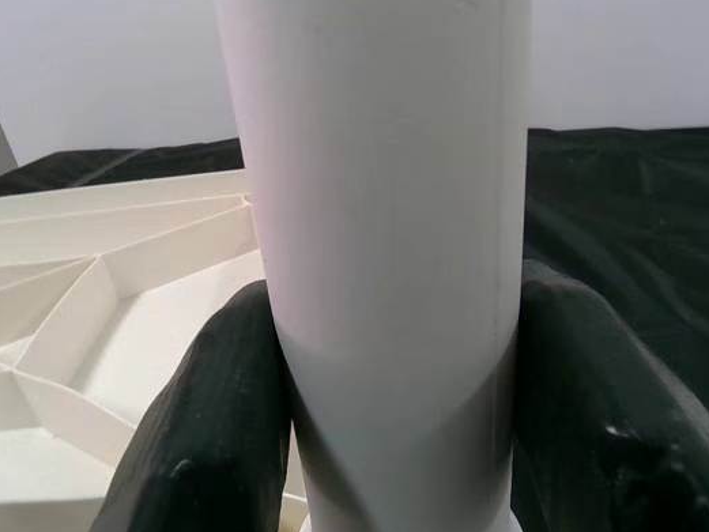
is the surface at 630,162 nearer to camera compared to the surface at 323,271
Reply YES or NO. NO
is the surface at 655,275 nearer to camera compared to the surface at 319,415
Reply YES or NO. NO
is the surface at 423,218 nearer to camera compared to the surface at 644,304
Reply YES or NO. YES
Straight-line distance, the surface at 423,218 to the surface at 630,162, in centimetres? 52.4 centimetres
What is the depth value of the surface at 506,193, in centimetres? 6.6 centimetres
